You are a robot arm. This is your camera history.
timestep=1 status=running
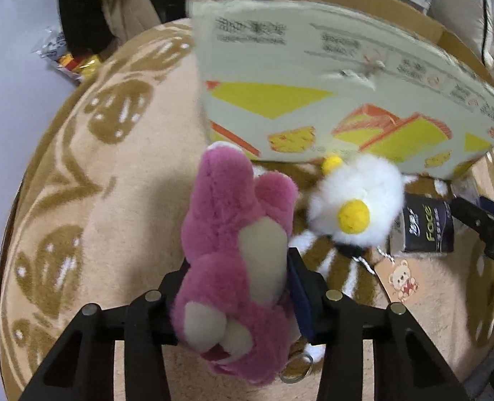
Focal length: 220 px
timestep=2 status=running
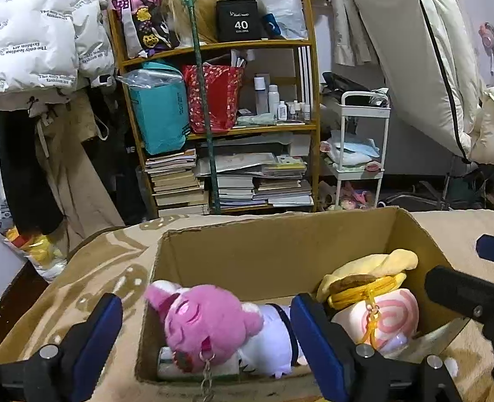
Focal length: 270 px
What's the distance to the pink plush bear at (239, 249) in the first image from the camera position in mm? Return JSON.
{"estimate_mm": 90}

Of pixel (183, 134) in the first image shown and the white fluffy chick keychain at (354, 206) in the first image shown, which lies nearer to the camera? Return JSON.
{"estimate": "white fluffy chick keychain at (354, 206) in the first image shown"}

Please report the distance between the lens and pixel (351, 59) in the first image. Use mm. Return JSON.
{"estimate_mm": 70}

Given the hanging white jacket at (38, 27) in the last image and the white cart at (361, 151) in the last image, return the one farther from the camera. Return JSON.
{"estimate": "white cart"}

